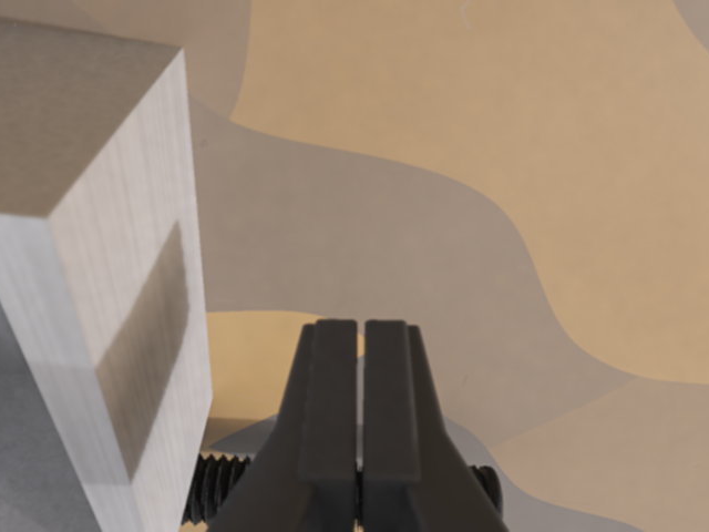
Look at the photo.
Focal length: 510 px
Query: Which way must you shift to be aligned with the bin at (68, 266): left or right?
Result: left
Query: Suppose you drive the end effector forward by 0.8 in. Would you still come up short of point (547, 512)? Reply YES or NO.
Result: YES.
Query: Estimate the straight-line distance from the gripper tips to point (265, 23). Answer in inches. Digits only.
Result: 2.4
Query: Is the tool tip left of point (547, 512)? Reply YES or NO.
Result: YES.
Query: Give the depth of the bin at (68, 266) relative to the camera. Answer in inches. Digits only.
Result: 2.2
